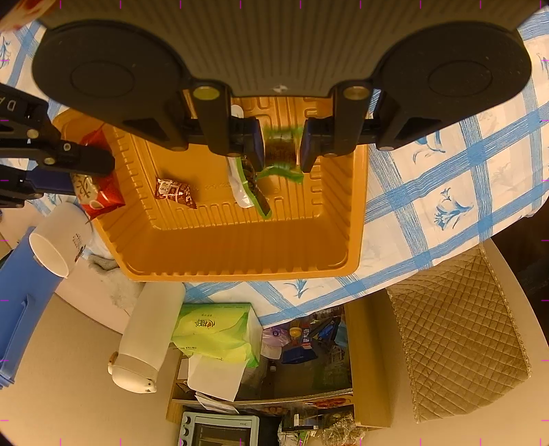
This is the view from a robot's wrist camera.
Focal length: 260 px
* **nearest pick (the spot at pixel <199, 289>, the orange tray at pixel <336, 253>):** The orange tray at pixel <336, 253>
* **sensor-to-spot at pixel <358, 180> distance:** 18.6 cm
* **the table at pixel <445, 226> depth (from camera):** 28.4 cm
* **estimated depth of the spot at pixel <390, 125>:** 7.5 cm
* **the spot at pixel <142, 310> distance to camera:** 31.3 cm
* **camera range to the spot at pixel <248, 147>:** 10.1 cm
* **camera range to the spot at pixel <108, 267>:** 34.7 cm
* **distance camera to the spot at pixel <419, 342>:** 74.2 cm
